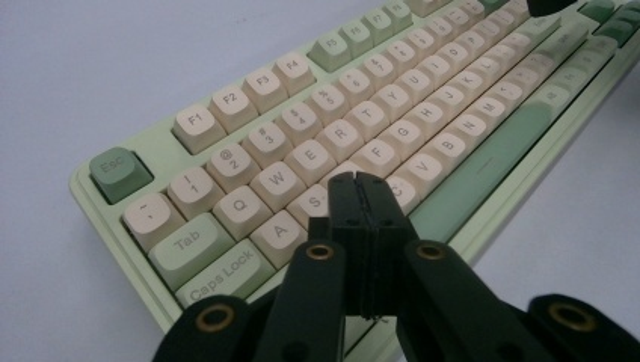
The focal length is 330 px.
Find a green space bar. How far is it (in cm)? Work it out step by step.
Pixel: (455, 199)
Edges: (469, 157), (497, 184)
Span in pixels = sqrt((497 - 469)^2 + (184 - 157)^2) = 39 px
Real span: about 1.7 cm
Distance from the camera = focal length * real span / span in pixels = 330 * 1.7 / 39 = 14.4 cm
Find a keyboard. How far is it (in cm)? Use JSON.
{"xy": [438, 97], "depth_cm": 17.0}
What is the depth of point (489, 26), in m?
0.208
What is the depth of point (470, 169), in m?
0.147
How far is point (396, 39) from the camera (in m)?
0.198
